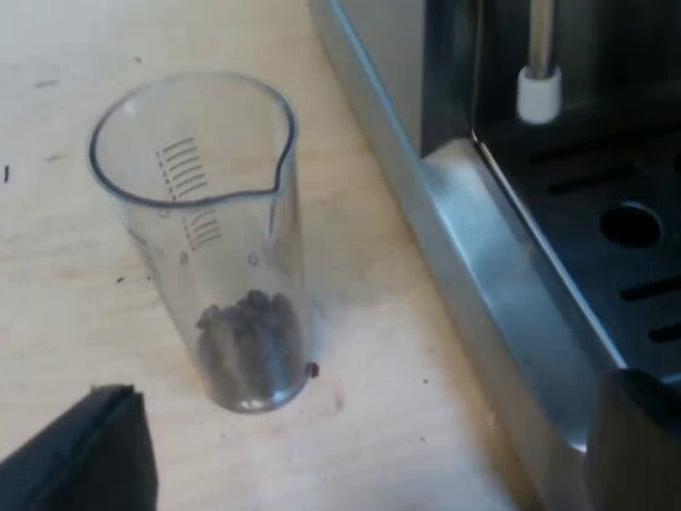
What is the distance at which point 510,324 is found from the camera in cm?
21.7

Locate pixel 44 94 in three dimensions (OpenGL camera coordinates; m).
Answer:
(-0.155, 0.084, -0.387)

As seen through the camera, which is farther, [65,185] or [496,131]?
[65,185]

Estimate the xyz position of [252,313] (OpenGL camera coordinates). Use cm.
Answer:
(-2.6, -1.7, -21.4)

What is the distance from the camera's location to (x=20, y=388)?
270 mm

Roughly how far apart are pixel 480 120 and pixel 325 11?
5.12 inches

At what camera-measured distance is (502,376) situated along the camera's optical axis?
8.74 inches

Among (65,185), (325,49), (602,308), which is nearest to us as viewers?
(602,308)

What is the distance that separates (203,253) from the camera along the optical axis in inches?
7.25

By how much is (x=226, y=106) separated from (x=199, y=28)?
9.12 inches

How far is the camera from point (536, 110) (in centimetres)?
22.9

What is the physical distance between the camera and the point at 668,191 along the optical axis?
24.3cm

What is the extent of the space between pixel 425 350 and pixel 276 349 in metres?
0.06

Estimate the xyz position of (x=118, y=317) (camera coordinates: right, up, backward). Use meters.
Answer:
(-0.088, -0.025, -0.290)

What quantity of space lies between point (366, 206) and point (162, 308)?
9.8 cm

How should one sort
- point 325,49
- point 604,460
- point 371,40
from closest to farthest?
point 604,460 < point 371,40 < point 325,49

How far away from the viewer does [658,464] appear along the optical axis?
0.10m

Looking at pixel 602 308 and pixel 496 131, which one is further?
pixel 496 131

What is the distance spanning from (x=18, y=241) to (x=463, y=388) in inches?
7.89

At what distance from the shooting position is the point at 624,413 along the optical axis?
10.4cm

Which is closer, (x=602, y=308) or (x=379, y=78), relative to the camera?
(x=602, y=308)

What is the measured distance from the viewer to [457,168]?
0.26 metres

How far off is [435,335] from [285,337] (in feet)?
0.23
